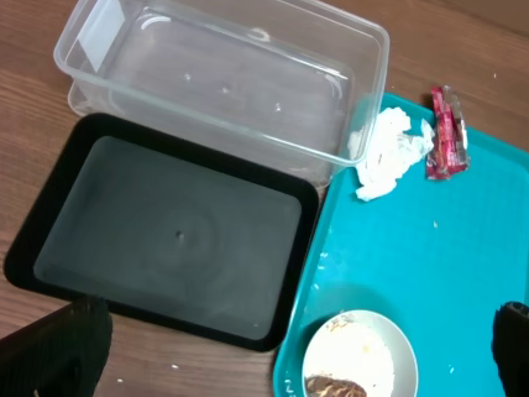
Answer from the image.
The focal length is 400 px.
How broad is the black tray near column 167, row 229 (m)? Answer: 0.191 m or so.
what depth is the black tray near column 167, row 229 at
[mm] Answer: It's roughly 433 mm from the lens.
